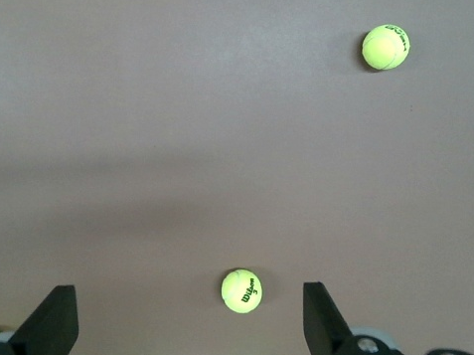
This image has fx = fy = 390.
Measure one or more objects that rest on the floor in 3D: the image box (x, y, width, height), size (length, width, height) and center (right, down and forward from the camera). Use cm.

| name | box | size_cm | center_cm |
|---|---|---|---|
| yellow tennis ball | [362, 24, 48, 46] | [6.2, 6.1, 6.2] | [22.2, -19.9, 59.0] |
| yellow tennis ball | [222, 269, 40, 44] | [6.5, 5.9, 6.4] | [0.6, 18.4, 66.5] |

